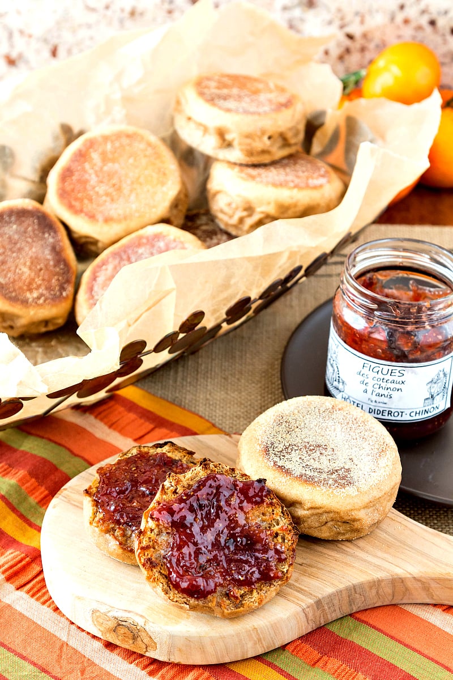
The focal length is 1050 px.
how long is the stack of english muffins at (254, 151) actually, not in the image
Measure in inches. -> 4.5 in.
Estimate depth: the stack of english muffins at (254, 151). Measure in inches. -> 26.4 in.
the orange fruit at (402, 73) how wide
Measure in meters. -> 0.065 m.
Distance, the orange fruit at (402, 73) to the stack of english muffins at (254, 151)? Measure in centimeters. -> 23.3 cm.
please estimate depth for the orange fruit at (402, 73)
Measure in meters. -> 0.844 m.
